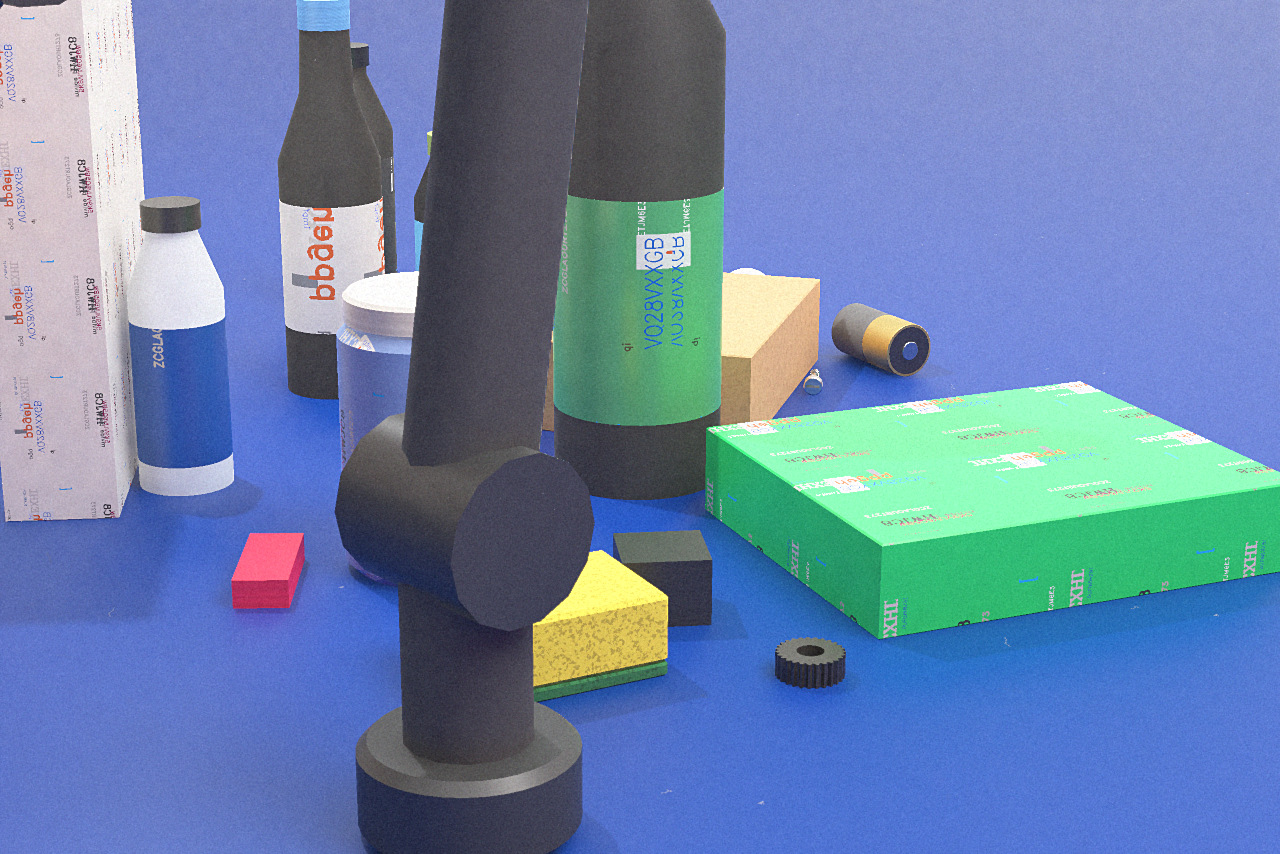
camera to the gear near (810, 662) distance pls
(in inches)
Roughly 34.8 inches.
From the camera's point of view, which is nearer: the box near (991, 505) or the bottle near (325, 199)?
The box.
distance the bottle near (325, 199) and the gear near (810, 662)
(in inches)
Roughly 19.4 inches.
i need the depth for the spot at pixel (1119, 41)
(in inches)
Roughly 113.3 inches.
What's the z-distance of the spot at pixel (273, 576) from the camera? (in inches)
Roughly 38.1 inches.
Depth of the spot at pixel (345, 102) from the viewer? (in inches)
Roughly 49.0 inches.
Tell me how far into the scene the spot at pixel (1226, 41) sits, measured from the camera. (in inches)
Roughly 113.5 inches.
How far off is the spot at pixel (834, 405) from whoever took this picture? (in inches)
Roughly 50.0 inches.
